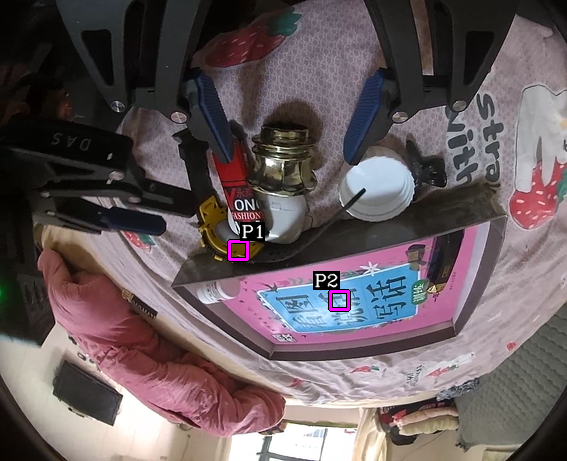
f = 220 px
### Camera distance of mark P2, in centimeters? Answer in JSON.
{"answer_cm": 21.4}

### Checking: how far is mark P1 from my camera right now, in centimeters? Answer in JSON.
{"answer_cm": 16.8}

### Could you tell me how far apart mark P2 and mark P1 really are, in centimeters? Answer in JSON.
{"answer_cm": 12.1}

